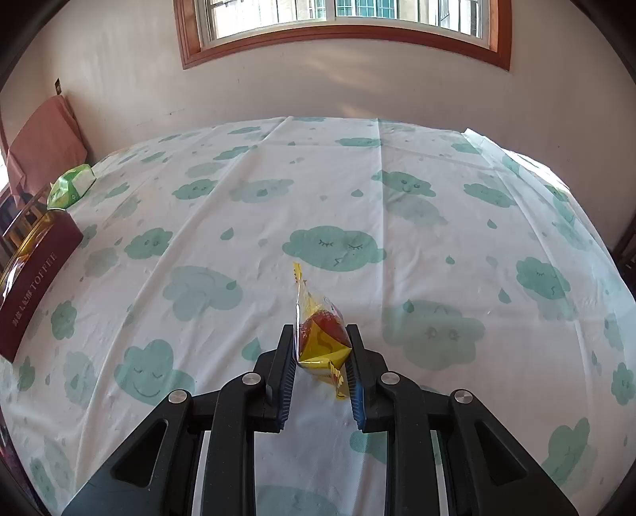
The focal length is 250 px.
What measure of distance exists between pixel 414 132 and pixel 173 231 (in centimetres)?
38.8

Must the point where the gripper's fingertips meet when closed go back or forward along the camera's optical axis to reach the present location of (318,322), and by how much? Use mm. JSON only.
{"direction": "back", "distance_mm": 28}

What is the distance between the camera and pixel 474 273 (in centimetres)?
15.4

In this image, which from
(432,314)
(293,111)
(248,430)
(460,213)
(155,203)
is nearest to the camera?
(248,430)

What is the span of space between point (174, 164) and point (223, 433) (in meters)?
0.404

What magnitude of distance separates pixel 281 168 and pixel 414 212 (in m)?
0.157

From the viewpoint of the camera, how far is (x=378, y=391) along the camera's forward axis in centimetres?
7.5

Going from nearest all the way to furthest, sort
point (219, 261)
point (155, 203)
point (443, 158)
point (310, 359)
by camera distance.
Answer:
point (310, 359), point (219, 261), point (155, 203), point (443, 158)

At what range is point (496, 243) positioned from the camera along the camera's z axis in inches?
6.77

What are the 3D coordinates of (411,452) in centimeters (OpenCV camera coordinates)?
(2.4, 4.7, 4.6)

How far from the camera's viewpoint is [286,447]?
94mm

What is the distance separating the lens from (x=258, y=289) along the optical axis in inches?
6.13

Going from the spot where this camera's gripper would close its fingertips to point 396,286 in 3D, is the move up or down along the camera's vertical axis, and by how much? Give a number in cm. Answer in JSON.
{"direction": "up", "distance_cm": 2.5}

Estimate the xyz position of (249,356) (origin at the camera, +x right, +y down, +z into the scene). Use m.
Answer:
(-0.038, 0.049, 0.126)

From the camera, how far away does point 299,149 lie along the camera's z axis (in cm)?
29.8

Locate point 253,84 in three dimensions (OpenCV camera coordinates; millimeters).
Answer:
(-306, -869, 882)

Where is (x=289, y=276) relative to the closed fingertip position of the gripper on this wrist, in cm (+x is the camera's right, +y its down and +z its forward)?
(-2.0, -3.1, 3.1)

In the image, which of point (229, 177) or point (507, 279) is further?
point (229, 177)

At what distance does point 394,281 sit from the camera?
0.504 ft

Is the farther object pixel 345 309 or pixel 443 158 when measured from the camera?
pixel 443 158

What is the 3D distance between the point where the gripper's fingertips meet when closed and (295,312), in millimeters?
23

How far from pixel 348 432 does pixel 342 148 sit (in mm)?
309

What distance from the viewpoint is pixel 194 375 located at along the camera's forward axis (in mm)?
118

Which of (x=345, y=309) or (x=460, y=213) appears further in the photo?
(x=460, y=213)

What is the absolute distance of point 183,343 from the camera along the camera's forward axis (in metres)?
0.131

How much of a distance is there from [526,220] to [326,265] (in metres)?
0.229

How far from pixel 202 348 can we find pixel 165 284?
69 millimetres
